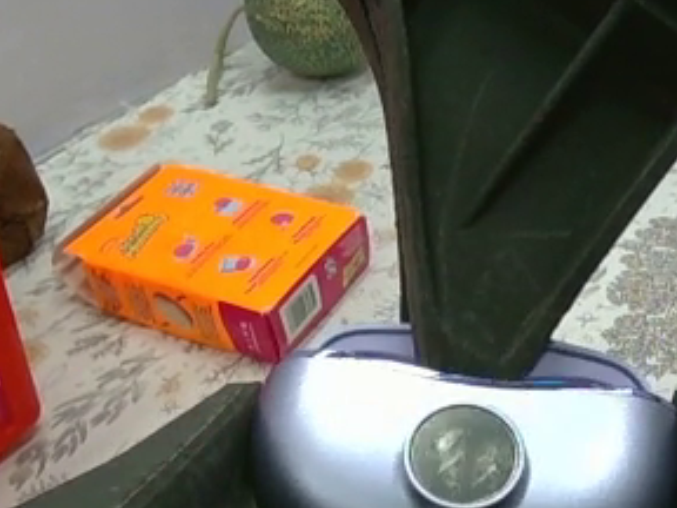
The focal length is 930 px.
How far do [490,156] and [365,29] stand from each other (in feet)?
0.15

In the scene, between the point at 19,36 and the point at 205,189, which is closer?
the point at 205,189

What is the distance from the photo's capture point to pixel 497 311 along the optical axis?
0.523 feet

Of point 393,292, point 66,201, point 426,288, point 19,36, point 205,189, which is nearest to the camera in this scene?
point 426,288

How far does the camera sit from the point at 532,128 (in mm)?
161

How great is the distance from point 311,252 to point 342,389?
41.2cm

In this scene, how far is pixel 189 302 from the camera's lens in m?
0.53

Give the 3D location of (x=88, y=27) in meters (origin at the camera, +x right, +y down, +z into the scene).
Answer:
(-0.201, -0.184, 0.799)

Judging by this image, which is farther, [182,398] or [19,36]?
[19,36]

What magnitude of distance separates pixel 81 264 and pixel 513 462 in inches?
19.21

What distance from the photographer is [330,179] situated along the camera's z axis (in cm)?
68.6

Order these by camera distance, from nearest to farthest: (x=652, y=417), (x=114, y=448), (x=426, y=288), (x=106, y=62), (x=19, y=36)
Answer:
(x=652, y=417)
(x=426, y=288)
(x=114, y=448)
(x=19, y=36)
(x=106, y=62)

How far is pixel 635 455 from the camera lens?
11.9 centimetres

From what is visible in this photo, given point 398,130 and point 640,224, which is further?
point 640,224

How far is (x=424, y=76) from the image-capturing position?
0.17 m

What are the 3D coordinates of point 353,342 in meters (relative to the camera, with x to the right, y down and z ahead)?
(0.003, 0.015, 0.158)

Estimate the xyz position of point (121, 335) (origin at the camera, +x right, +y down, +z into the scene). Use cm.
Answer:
(-12.8, 4.9, 57.3)

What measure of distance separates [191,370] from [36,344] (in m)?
0.10

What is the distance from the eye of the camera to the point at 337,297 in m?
0.56

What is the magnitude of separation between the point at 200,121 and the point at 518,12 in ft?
2.08

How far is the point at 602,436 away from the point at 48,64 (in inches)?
28.76

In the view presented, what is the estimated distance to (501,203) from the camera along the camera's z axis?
0.535 ft

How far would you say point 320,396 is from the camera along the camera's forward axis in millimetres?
129
